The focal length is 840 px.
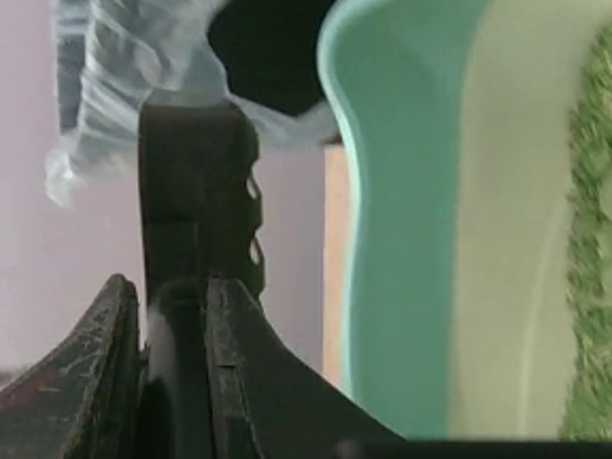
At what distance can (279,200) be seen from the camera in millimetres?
856

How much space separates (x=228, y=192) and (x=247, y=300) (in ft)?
0.195

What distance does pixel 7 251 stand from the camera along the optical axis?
0.766m

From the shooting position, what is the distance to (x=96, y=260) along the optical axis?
2.615ft

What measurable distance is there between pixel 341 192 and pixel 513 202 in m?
0.348

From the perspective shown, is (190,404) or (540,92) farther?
(540,92)

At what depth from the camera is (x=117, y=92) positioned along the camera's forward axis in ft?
1.182

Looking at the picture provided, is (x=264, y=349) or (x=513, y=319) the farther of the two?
(x=513, y=319)

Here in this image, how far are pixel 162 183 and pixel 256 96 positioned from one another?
191 mm

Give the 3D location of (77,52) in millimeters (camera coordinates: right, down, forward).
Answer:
(-150, -117, 529)

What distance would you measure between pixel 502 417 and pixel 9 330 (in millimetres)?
501

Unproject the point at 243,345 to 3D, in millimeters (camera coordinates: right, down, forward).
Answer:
(-8, 15, 108)

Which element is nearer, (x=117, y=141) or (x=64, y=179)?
(x=117, y=141)

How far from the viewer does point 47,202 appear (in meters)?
0.779

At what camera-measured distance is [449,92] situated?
41.3 cm

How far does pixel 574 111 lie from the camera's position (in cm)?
43.2

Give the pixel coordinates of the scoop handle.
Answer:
(200, 192)

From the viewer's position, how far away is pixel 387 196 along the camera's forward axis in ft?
1.263
